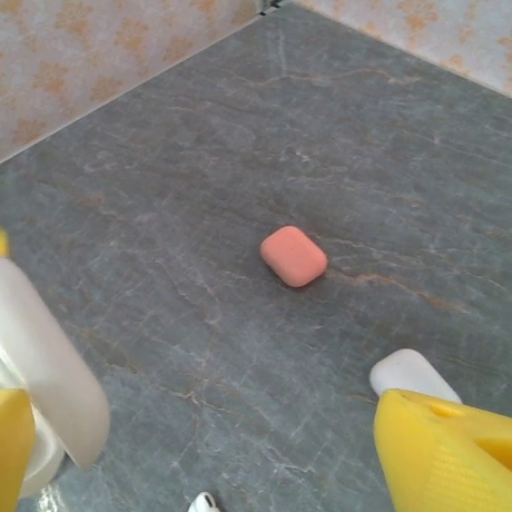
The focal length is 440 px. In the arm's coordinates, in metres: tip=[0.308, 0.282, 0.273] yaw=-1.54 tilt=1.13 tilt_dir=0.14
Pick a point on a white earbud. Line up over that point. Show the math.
White earbud: pixel (204, 499)
Spot straight below the gripper: below the image
Offset right in the image ≈ -0.054 m
Offset up in the image ≈ 0.017 m
Image right, in the arm's axes = (cos(yaw), sin(yaw)) = (cos(-1.54), sin(-1.54)) = (0.031, -1.000)
Image up, in the arm's axes = (-sin(yaw), cos(yaw)) = (1.000, 0.031)
Move = offset right · image right + offset up · image up = -0.054 · (0.031, -1.000) + 0.017 · (1.000, 0.031) = (0.015, 0.055) m
Target = tip + move = (0.308, 0.282) + (0.015, 0.055) = (0.323, 0.337) m
Distance to move = √(0.015² + 0.055²) = 0.057 m
Lined up before the move (within 0.02 m)? 0.057 ≥ 0.02, so no
